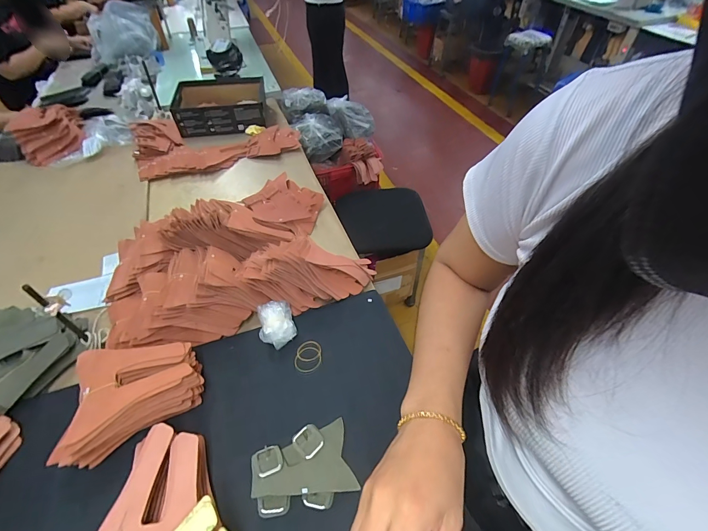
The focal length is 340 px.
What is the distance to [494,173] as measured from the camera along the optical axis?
10.76 inches

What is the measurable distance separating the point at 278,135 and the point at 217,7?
811 mm

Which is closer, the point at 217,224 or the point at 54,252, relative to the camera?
the point at 217,224

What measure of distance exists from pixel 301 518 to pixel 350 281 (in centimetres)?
44.6

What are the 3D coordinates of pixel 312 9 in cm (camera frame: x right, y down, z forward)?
(-24.4, -150.9, 202.2)

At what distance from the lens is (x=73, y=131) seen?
121.0cm

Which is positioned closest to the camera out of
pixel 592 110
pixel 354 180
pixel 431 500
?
pixel 592 110

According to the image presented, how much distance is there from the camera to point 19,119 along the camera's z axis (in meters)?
1.143

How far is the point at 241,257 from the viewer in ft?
2.787

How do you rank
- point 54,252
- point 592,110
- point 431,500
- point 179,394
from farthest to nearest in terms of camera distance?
point 54,252, point 179,394, point 431,500, point 592,110

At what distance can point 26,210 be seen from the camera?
0.957 metres

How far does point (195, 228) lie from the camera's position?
2.514 feet

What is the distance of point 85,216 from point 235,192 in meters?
0.433

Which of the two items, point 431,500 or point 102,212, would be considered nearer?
point 431,500

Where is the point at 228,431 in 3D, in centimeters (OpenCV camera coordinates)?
(-21.9, 28.8, 59.7)

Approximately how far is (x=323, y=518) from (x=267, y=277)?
16.44 inches

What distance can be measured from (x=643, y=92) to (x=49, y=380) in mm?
916

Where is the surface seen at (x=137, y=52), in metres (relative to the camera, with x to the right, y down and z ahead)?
(-1.043, -1.024, 1.649)

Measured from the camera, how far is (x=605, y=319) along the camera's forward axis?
0.626 ft

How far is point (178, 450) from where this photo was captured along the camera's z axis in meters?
0.515

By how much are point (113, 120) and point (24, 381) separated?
3.497ft

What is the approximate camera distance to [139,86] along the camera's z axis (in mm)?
1507
